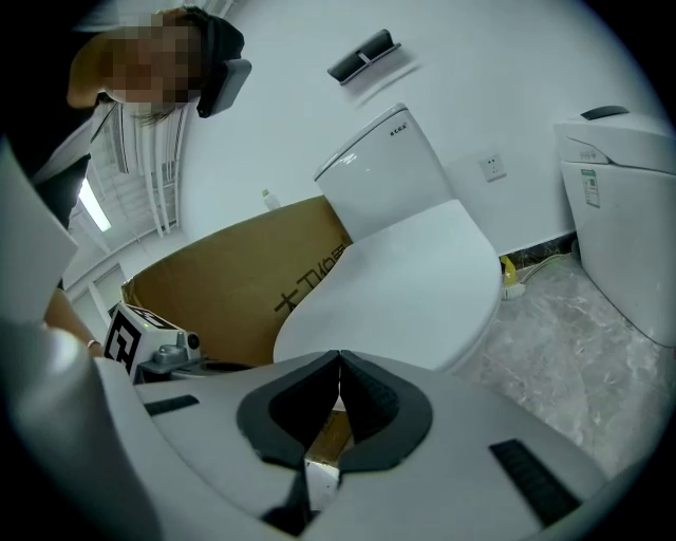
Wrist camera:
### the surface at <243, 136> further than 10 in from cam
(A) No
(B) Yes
(B)

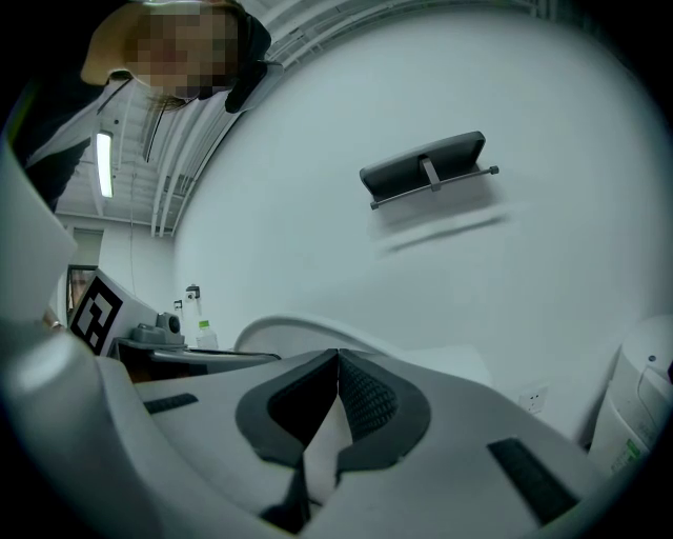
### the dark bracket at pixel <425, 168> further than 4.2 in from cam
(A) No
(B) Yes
(B)

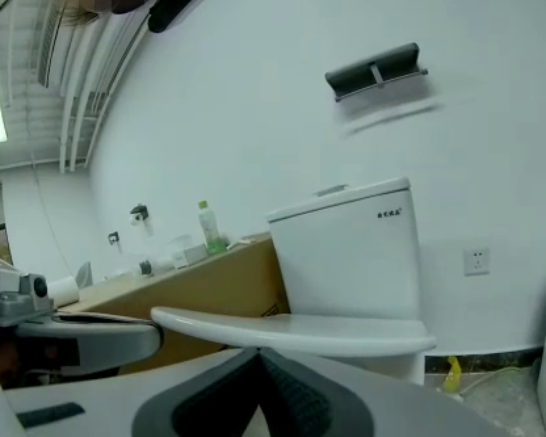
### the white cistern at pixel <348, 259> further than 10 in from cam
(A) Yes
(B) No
(A)

